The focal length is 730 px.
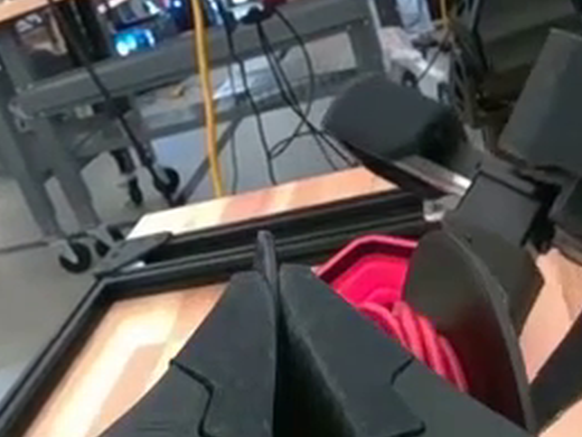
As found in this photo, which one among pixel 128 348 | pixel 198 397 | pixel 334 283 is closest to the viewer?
pixel 198 397

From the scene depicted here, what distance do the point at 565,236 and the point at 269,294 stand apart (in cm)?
16.4

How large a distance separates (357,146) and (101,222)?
2.542 meters

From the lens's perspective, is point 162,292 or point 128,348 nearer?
point 128,348

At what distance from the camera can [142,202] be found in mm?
2994

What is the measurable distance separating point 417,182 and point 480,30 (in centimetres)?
24.0

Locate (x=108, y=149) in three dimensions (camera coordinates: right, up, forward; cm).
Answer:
(-68.5, 25.9, 263.9)

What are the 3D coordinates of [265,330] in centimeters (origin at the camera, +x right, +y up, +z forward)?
(-0.3, -1.2, 8.2)

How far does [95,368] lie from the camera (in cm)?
54.5

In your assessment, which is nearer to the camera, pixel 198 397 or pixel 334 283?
pixel 198 397

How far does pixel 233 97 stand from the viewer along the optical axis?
2335mm

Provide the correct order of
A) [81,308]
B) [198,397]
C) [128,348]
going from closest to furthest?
[198,397] < [128,348] < [81,308]

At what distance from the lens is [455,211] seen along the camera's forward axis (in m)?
0.241

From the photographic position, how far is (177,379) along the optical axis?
2.73 inches

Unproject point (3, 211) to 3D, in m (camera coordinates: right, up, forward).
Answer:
(-1.471, 0.033, 3.562)

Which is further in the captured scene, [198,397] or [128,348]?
[128,348]

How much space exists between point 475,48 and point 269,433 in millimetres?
451

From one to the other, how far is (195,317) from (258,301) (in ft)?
1.613

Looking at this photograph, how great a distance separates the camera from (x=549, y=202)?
0.235 meters

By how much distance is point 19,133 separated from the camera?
247.9 centimetres

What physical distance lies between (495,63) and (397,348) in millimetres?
433

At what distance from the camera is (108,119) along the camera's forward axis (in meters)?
2.659

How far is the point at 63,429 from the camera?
48.9 cm
